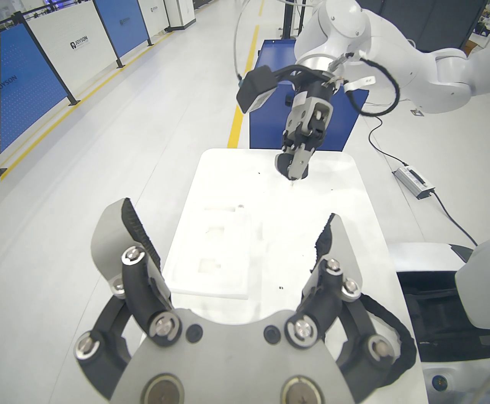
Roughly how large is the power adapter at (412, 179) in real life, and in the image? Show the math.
True span ≈ 28.3 cm
Opposite edges: (400, 167), (429, 195)
Apparent span = √((429 − 400)² + (195 − 167)²) = 40 px
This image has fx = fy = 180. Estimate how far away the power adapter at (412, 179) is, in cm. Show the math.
Distance = focal length × true span / apparent span = 180 × 28.3 / 40 = 127.3 cm
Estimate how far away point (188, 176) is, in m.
1.514
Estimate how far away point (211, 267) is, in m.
0.445
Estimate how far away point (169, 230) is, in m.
1.229
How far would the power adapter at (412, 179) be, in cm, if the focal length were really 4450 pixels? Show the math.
Distance = focal length × true span / apparent span = 4450 × 28.3 / 40 = 3148.4 cm
